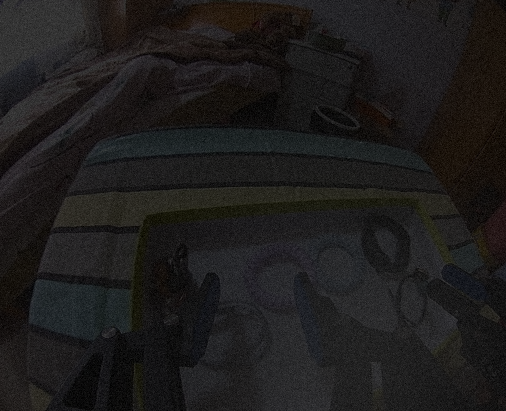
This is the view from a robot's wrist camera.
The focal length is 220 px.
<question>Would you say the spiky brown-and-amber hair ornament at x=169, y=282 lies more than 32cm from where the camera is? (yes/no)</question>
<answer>no</answer>
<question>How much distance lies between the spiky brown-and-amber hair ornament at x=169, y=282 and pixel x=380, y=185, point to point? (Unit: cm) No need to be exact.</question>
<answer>27</answer>
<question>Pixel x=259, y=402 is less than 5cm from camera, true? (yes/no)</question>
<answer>no</answer>
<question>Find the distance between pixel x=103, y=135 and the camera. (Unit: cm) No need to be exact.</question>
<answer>42</answer>
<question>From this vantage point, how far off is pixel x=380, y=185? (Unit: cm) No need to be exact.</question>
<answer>25</answer>
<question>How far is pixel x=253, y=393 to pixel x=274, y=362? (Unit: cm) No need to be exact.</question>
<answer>3</answer>
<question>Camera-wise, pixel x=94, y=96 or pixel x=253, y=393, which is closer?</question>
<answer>pixel x=253, y=393</answer>
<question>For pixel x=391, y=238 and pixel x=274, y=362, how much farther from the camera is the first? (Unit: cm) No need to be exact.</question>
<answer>8</answer>
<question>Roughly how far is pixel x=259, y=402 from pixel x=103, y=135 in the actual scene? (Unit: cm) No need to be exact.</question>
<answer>58</answer>
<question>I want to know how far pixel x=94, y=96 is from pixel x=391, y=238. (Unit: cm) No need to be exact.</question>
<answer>68</answer>
